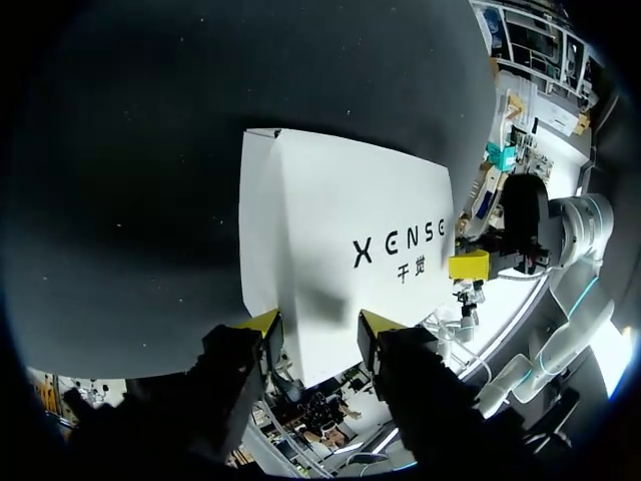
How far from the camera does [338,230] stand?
0.111 m

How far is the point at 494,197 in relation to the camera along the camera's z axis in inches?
121.13

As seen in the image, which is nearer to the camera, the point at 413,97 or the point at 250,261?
the point at 250,261

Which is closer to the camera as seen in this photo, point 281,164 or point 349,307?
point 281,164

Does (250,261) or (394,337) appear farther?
(250,261)

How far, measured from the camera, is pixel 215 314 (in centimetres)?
15.6

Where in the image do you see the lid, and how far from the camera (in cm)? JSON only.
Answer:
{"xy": [341, 230], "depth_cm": 11.2}

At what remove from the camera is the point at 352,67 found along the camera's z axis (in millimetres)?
117

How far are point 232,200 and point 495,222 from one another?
15.459 feet

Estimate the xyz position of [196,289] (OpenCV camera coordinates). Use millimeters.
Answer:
(-93, 39, 133)

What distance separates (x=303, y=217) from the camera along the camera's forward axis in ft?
0.325

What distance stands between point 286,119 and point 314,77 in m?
0.035

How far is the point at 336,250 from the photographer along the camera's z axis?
0.111m

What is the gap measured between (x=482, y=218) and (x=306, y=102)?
4435mm

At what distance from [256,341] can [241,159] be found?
0.318 ft

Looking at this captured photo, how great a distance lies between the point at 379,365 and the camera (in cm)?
7.3

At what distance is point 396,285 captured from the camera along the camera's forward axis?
0.475ft

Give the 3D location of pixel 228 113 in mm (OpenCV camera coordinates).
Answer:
(-50, -66, 93)
